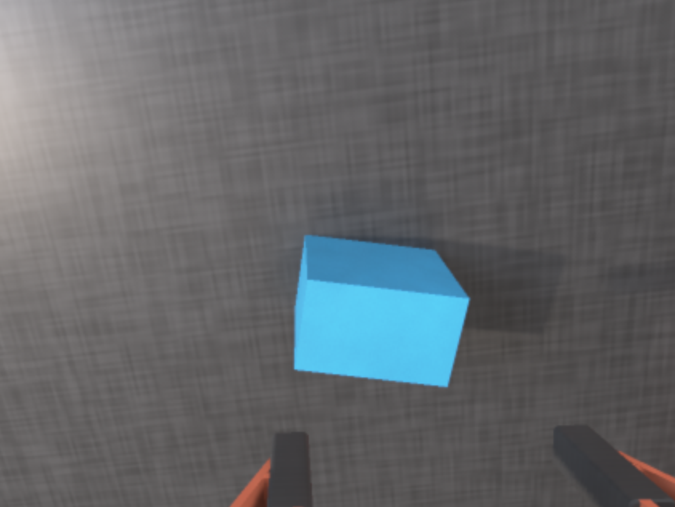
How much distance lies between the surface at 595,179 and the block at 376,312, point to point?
Somewhere around 13.0 centimetres.
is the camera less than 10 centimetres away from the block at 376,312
no
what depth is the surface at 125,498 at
It's 31.6 centimetres away.
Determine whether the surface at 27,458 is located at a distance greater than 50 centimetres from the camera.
no
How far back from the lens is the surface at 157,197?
About 25.6 centimetres.
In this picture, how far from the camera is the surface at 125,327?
Close to 27.8 centimetres.
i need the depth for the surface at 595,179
It's roughly 26.9 centimetres from the lens.
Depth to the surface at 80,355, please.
Around 28.2 centimetres.
